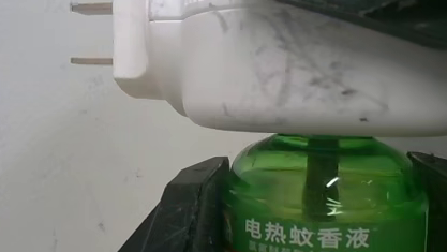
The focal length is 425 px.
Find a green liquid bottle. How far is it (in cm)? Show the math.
Pixel: (318, 246)
Edges: (223, 240), (425, 245)
Size in the image = √((425 − 223)² + (245 − 240)²) = 202 px
Actual size ≈ 3.6 cm
Distance from the camera = focal length × actual size / size in the image = 425 × 3.6 / 202 = 7.6 cm
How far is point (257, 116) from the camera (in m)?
0.067
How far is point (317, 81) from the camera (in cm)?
6.3
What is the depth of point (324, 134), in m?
0.067
